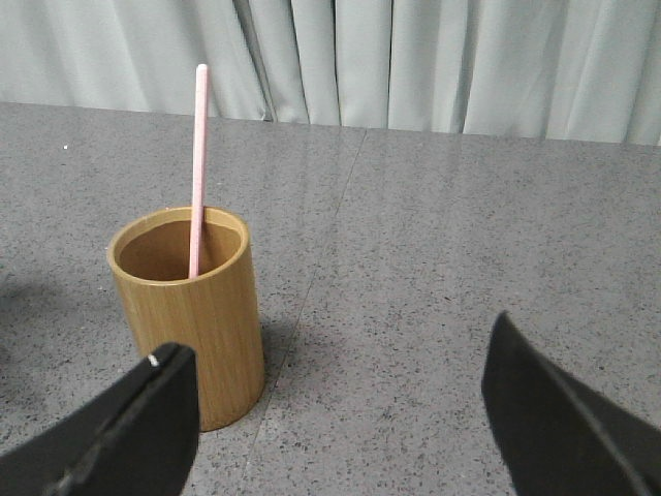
**Question:** Is the bamboo holder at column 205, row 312 left or right of the gripper, and by how much? Give it in metres.
**Answer:** 0.074 left

**Question:** If we only count the gripper's forward direction, how far is the bamboo holder from the fingertips? Give it in metres.
**Answer:** 0.157

